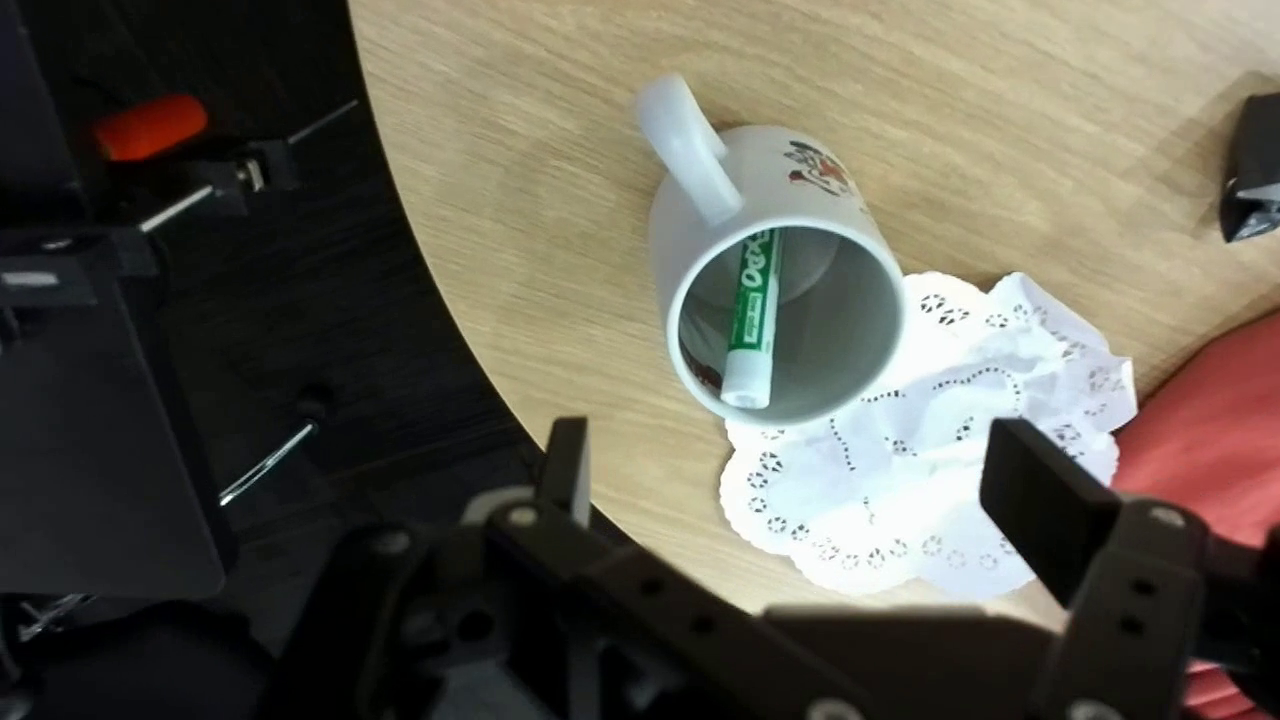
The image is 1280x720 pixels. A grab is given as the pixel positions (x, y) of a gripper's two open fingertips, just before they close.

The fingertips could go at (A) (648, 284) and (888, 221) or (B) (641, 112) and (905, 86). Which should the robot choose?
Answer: A

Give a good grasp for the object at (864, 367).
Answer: [[652, 259], [898, 232]]

